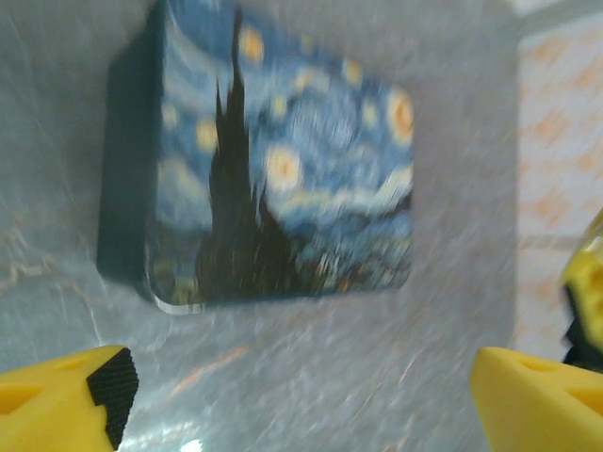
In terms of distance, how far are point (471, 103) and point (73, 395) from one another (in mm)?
547

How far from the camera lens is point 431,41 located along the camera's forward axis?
1.390ft

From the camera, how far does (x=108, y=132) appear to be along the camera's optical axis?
0.624 feet

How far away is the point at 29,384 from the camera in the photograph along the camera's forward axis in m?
0.071

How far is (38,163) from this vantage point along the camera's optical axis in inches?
6.67

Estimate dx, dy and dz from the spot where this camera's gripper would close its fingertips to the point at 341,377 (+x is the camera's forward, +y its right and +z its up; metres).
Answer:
(0.215, 0.036, -0.091)

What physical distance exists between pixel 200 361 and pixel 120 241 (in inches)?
3.39

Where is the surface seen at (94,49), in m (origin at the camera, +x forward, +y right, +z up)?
(0.186, -0.103, 0.090)

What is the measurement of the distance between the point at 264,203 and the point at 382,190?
9.0 centimetres

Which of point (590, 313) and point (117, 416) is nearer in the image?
point (117, 416)

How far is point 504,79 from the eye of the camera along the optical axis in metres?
0.588

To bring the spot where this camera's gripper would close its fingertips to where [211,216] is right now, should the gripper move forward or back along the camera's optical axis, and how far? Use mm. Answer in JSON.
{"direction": "forward", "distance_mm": 52}

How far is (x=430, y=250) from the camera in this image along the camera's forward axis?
1.355 ft

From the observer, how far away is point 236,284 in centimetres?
15.3

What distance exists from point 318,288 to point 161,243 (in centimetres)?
8.4

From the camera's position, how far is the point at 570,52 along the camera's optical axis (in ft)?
2.088

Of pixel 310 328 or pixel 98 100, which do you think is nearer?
pixel 98 100

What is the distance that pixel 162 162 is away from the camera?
13.3 cm

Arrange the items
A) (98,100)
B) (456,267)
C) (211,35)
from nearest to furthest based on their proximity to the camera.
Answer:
(211,35)
(98,100)
(456,267)

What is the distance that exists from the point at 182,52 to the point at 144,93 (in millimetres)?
76

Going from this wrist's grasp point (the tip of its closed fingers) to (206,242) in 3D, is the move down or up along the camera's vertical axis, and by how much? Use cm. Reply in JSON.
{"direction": "up", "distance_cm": 2.9}

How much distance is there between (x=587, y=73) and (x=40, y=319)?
0.809m

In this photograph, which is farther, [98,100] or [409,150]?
[409,150]

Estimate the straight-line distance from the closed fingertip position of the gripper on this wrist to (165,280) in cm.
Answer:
6.4

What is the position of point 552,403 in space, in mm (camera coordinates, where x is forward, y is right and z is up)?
(65, 45, -31)

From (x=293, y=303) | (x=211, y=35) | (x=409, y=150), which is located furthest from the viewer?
(x=293, y=303)

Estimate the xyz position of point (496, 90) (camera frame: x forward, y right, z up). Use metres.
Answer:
(0.560, 0.304, 0.208)
